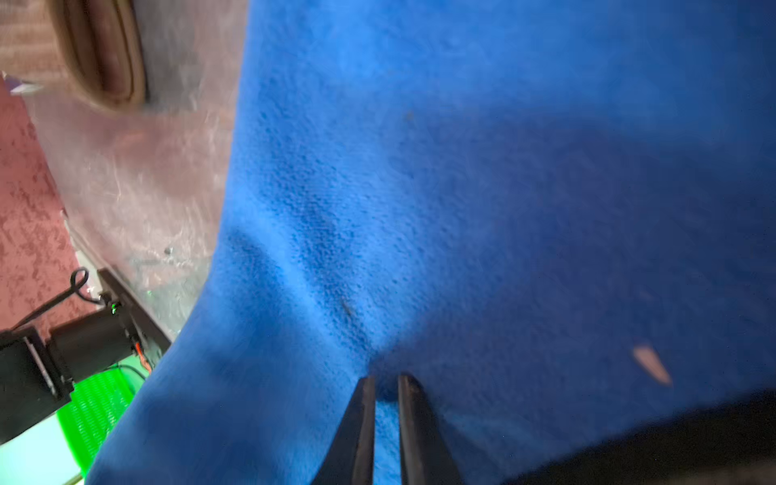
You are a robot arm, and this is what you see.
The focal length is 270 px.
Question: Is the blue dishcloth at (499, 206) further left than the gripper is?
Answer: No

